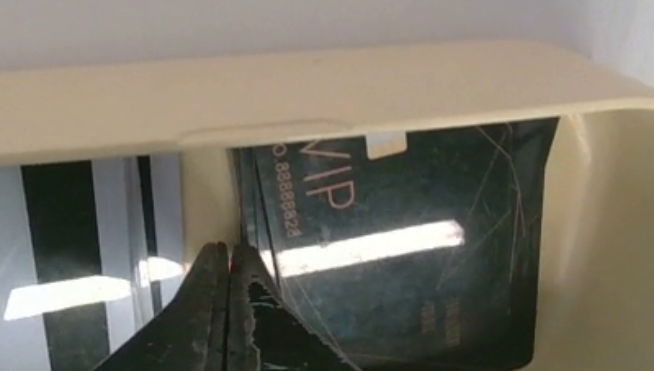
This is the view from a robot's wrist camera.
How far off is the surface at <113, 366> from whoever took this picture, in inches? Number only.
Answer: 3.2
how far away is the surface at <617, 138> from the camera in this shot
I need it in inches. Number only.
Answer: 6.2
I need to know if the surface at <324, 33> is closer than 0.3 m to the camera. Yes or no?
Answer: yes
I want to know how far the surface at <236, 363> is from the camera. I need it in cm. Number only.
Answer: 8.4
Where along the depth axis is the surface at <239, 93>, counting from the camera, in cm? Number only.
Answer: 11.5
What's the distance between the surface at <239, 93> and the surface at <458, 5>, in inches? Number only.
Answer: 2.3
